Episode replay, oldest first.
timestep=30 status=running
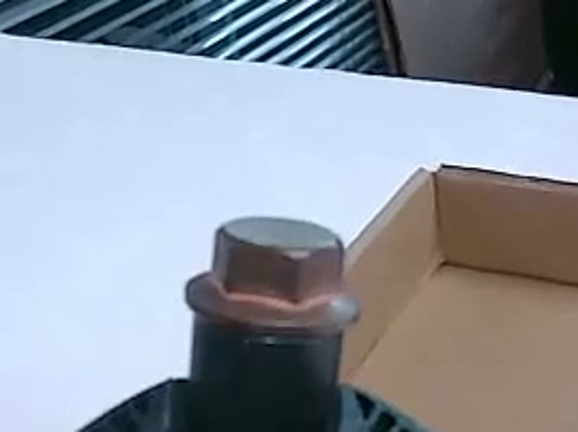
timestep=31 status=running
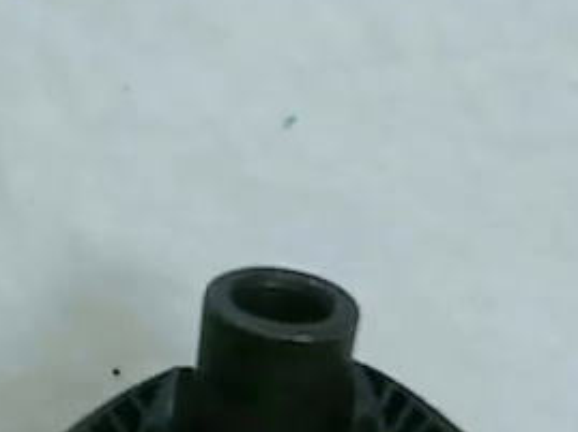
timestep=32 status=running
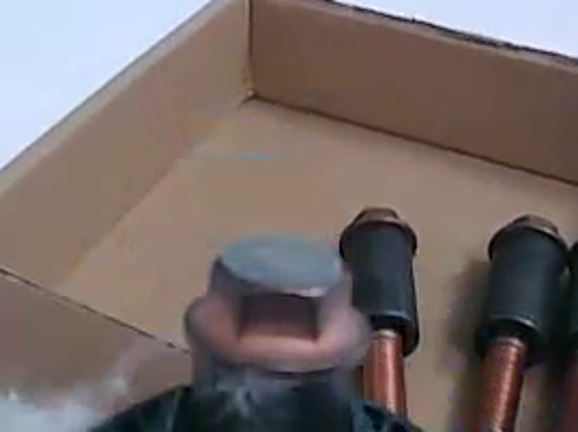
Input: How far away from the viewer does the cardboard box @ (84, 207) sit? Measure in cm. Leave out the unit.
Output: 25.7
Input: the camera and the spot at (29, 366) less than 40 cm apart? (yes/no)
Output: Yes
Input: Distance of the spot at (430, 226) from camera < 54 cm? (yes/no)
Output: Yes
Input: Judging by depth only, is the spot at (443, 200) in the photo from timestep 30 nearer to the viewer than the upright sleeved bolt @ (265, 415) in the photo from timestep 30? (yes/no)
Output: No
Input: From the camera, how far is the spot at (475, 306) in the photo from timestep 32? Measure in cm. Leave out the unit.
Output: 26.2
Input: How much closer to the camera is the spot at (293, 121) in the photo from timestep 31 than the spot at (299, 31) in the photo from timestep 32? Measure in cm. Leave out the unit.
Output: 15.1
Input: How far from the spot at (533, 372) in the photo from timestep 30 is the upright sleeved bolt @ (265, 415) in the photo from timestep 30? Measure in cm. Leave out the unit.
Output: 22.0
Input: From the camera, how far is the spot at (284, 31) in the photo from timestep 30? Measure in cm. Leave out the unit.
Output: 121.3
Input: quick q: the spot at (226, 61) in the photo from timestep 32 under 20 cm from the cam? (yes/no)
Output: No
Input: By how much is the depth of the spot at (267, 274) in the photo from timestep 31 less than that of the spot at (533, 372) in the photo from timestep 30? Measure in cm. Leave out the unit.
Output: 19.2
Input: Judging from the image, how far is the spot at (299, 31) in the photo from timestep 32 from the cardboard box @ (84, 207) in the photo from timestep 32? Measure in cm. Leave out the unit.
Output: 9.8
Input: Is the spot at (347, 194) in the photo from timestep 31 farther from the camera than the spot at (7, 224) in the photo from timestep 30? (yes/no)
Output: No
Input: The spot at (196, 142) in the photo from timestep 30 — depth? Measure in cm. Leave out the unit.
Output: 53.9
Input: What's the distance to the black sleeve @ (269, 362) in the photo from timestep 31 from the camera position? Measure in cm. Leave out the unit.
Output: 11.1
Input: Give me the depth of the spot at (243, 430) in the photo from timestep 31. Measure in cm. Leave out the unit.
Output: 11.5
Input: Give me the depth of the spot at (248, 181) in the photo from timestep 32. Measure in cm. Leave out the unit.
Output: 30.3
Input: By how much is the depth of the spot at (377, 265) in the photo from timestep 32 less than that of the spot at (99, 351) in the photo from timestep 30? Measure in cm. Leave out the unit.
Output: 13.1
